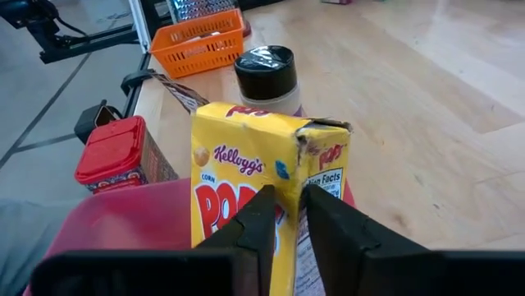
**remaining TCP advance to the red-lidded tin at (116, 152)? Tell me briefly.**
Roughly 8.8 centimetres.

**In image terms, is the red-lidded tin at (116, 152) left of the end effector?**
Yes

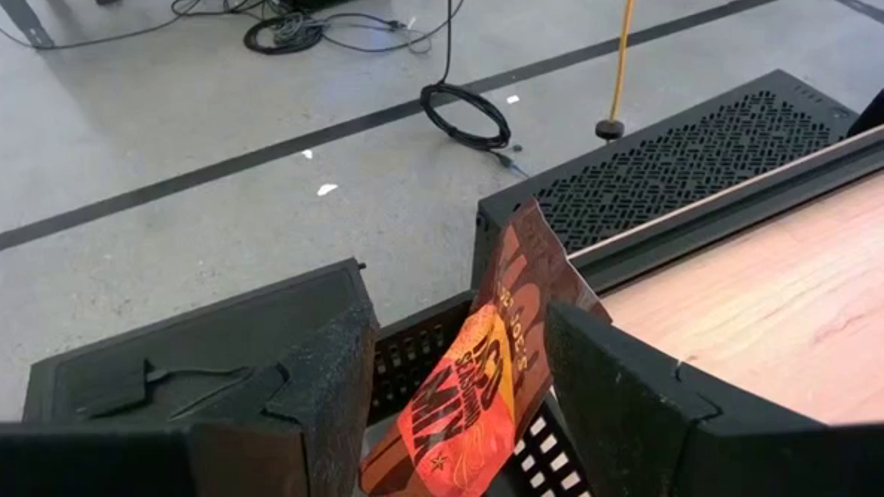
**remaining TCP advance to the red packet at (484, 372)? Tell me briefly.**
Roughly 3.9 centimetres.

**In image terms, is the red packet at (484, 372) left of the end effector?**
No

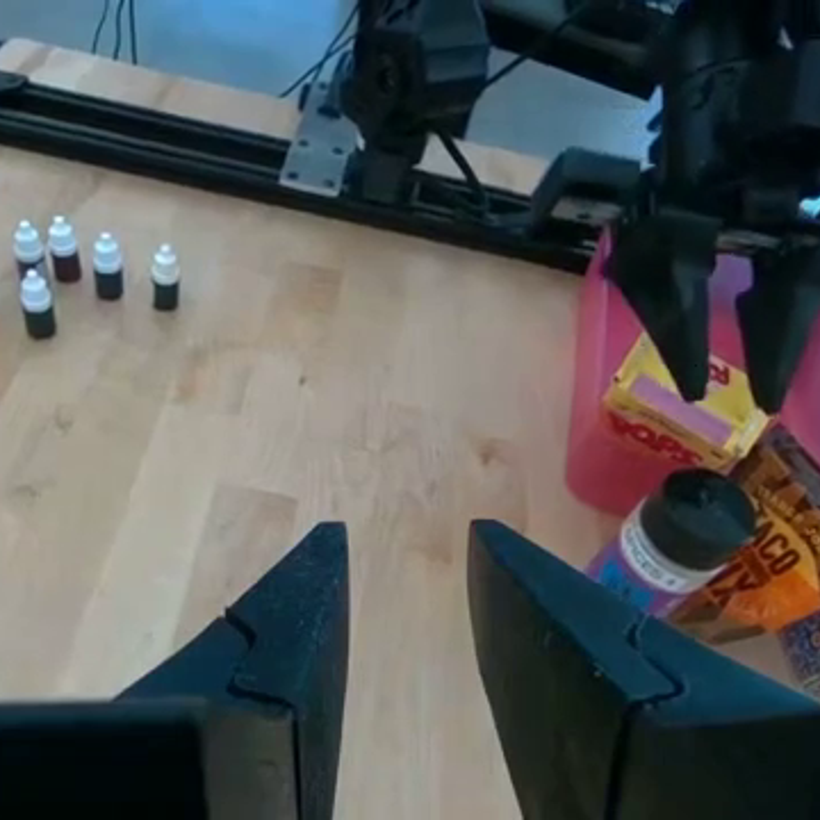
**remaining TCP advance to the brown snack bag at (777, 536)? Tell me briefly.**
Roughly 22.5 centimetres.

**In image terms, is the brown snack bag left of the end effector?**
No

